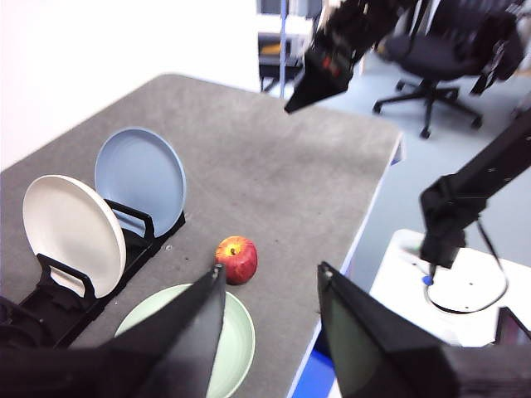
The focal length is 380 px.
**Question:** Robot, how far are your fingertips from the green plate located at (236, 340)? No need to be exact. Use a full sentence.
**Answer:** Distance from the claw tips to the green plate located at (236, 340) is estimated at 446 mm.

